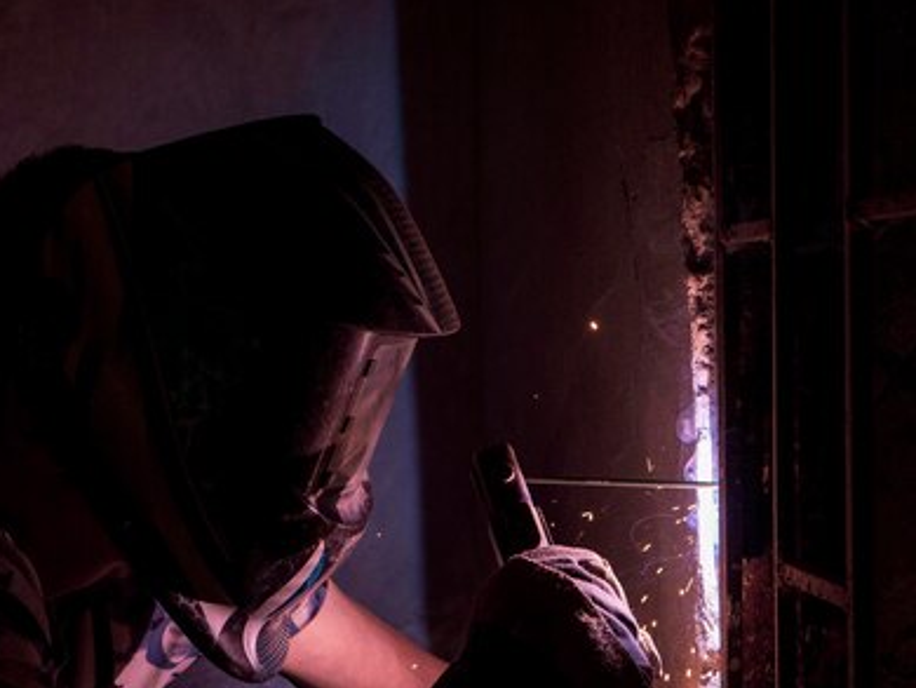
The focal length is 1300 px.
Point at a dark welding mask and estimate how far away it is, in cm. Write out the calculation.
Position in the image: (240, 365)
Opposite edges: (231, 670), (250, 125)
Apparent size = √((250 − 231)² + (670 − 125)²) = 545 px
Actual size ≈ 31.7 cm
Depth = focal length × actual size ÷ apparent size = 1300 × 31.7 ÷ 545 = 75.6 cm
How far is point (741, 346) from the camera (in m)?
0.833
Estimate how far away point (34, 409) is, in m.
0.744
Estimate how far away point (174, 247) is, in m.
0.755
